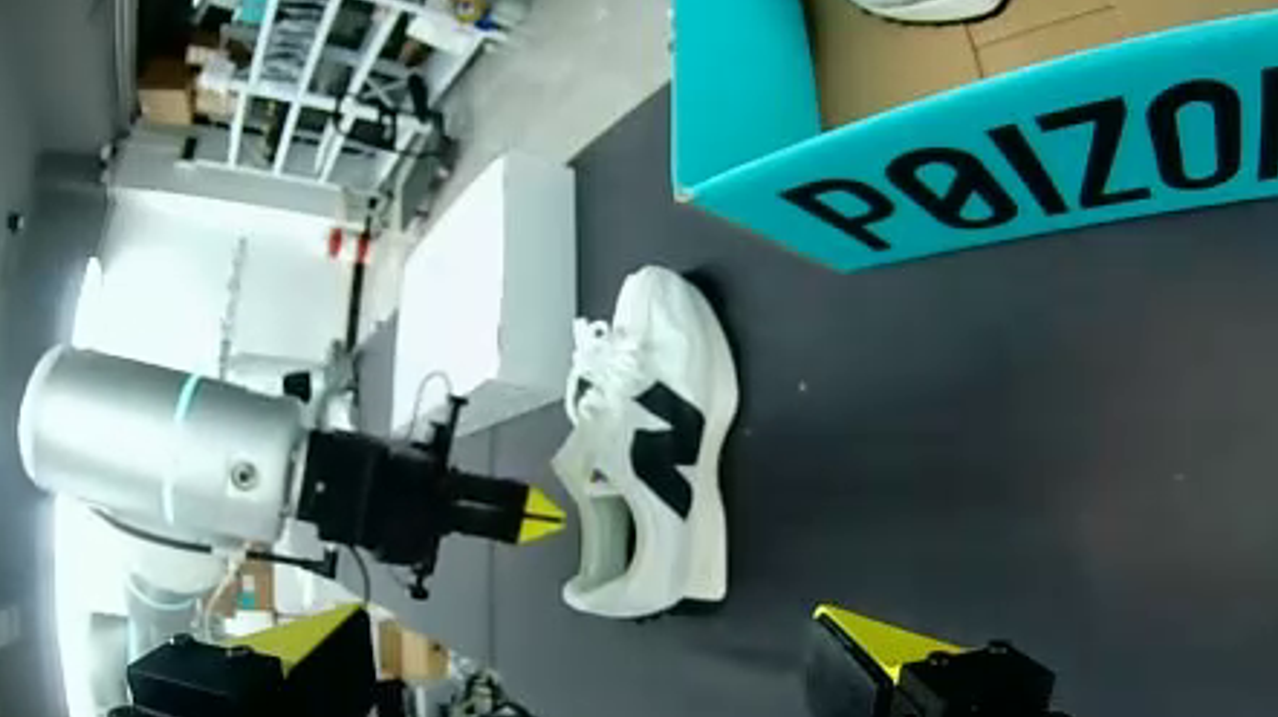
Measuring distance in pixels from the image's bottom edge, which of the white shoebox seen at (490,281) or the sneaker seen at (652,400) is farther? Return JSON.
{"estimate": "the white shoebox"}
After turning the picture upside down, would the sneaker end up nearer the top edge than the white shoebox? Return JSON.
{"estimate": "yes"}
